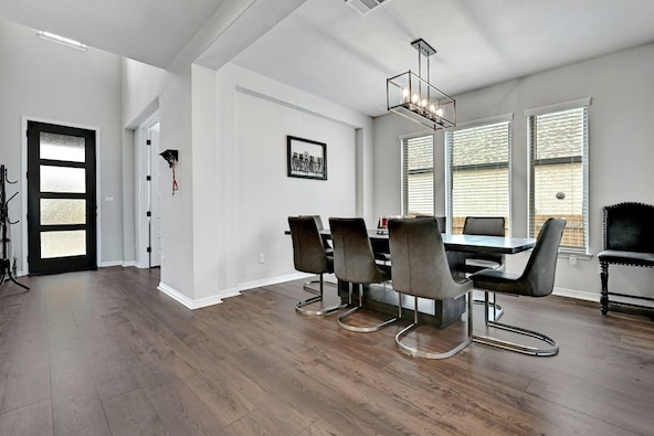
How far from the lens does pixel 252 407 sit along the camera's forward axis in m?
1.65

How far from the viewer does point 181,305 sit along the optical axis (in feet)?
11.4

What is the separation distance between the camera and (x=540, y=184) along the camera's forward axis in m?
3.97

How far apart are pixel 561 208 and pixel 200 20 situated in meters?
4.51

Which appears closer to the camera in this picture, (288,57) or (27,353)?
(27,353)

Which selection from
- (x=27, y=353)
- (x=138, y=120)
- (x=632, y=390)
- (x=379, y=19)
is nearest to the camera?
(x=632, y=390)

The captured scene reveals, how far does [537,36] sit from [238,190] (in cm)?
375

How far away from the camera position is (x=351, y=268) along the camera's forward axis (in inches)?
112

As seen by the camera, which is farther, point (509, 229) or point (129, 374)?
point (509, 229)

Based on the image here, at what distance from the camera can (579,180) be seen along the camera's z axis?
12.1ft

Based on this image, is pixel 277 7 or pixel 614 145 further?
pixel 614 145

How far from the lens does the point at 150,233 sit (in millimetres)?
5817

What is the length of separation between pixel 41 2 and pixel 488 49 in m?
4.15

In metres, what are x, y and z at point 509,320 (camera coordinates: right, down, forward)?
(1.67, 0.94, 2.84)

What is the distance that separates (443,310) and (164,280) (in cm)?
344

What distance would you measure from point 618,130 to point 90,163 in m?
7.90

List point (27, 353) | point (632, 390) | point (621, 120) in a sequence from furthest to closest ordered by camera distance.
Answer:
1. point (621, 120)
2. point (27, 353)
3. point (632, 390)

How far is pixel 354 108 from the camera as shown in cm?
545

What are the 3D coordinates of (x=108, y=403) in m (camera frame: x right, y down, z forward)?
(-1.16, 0.98, 1.70)

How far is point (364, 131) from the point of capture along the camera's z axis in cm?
577

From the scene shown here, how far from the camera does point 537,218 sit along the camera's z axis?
402cm

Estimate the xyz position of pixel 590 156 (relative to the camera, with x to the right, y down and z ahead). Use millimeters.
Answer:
(3082, -725, 3583)

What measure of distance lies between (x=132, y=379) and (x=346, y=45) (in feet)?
11.4
